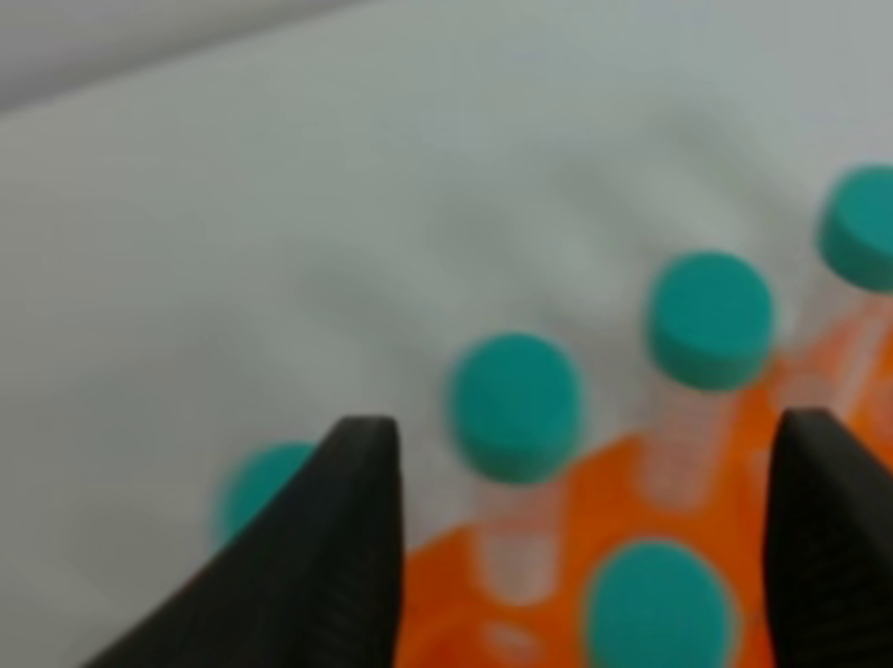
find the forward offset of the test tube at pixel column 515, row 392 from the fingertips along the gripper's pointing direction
about 2.1 in
